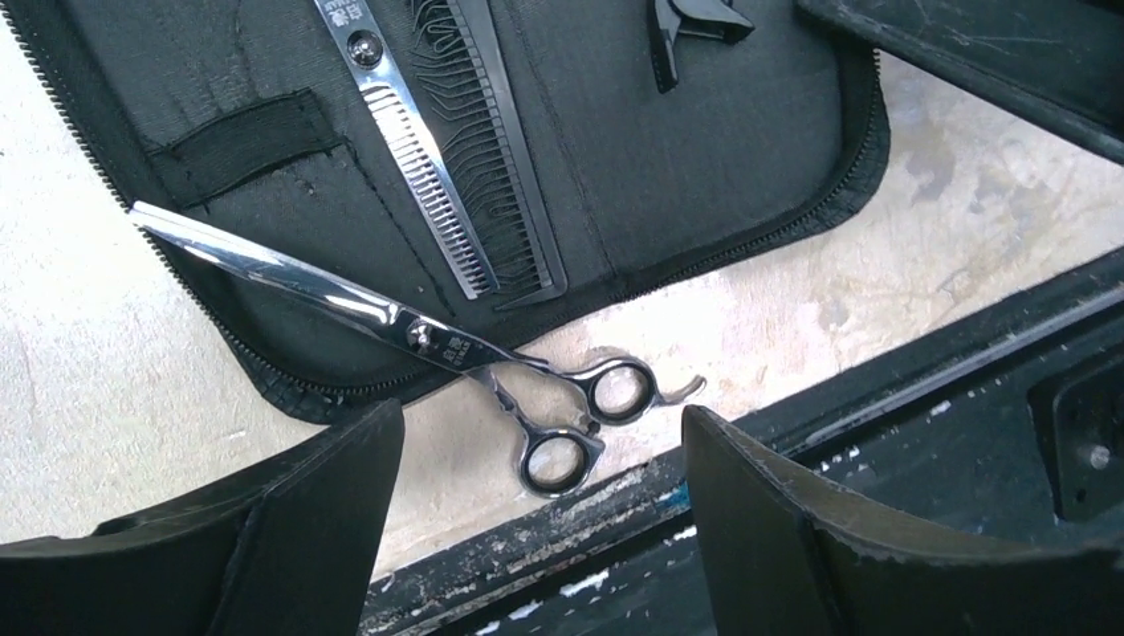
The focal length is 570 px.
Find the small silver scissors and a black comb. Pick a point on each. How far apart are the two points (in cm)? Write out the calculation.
Small silver scissors: pixel (361, 308), depth ≈ 14.9 cm
Black comb: pixel (461, 73), depth ≈ 15.5 cm
Difference in the image plane ≈ 6.9 cm
Depth difference = 15.5 - 14.9 = 0.6 cm
Straight-line distance = √(difference in the image plane² + depth difference²) = √(6.9² + 0.6²) = 6.9 cm
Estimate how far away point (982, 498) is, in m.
0.245
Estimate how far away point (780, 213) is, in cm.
16.7
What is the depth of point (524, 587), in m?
0.199
